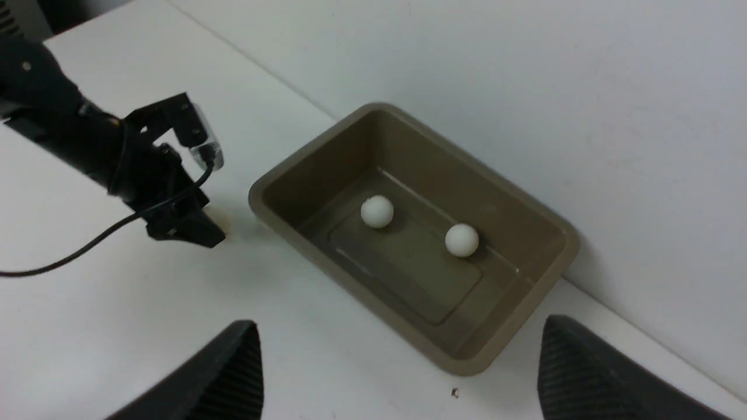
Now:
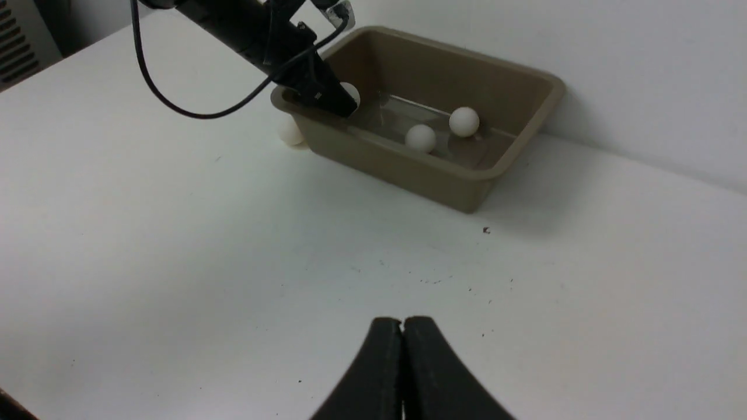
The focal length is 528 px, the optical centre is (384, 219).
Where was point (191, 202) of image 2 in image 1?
[144, 288]
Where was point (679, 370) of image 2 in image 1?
out of view
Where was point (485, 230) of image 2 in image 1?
[454, 392]
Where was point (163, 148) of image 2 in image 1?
hidden
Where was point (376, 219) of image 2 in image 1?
[342, 353]
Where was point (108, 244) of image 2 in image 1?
[45, 330]
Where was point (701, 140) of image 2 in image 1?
[707, 336]
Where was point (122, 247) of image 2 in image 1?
[60, 338]
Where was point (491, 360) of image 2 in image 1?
out of view
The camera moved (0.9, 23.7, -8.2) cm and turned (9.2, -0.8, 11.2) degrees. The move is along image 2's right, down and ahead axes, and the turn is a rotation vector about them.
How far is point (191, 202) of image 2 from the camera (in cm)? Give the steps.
Same point in image 1: (144, 288)
Lens distortion: small
Without the rotation = (144, 288) rotated by (-9.2, 0.8, -11.2) degrees = (170, 423)
Parallax in y = 423 - 202 = 221 px
Pixels from centre = 423 - 219 = 204 px
Depth = (focal length * move down - pixels from centre * move ahead) / parallax = (528 * 23.7 - 204 * (-8.2)) / 221 = (12513.6 - (-1672.8)) / 221 = 14186.4 / 221 = 64.2 cm
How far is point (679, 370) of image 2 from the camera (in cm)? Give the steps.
Same point in image 1: out of view, so can't triangulate
Depth by eye ~ 47.9 cm
